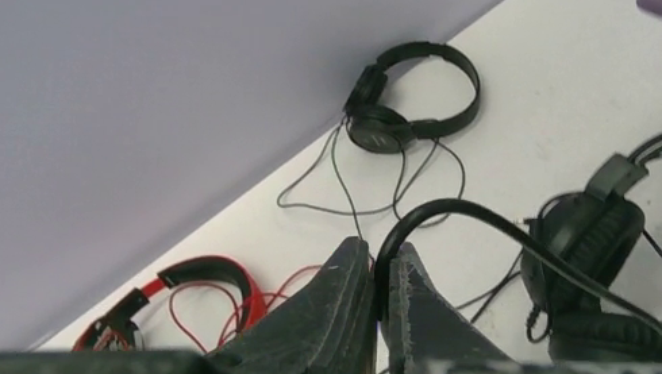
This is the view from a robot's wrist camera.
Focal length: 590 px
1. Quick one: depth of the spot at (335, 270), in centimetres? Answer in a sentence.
The photo places the spot at (335, 270) at a depth of 11.9 cm.
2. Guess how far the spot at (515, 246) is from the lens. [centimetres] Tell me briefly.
The scene depth at the spot at (515, 246) is 57.2 cm.
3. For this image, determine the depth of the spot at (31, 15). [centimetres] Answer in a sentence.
Seen from the camera, the spot at (31, 15) lies at a depth of 55.1 cm.
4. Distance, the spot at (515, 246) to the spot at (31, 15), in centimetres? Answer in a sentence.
The real-world distance between the spot at (515, 246) and the spot at (31, 15) is approximately 49.8 cm.
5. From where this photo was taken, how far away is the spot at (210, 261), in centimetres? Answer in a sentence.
Measured from the camera, the spot at (210, 261) is 67.8 cm away.
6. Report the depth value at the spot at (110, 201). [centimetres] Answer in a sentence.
The camera is separated from the spot at (110, 201) by 69.7 cm.
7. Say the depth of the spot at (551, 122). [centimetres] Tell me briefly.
The spot at (551, 122) is at a depth of 64.4 cm.
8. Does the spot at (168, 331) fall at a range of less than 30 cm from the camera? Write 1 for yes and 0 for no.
0
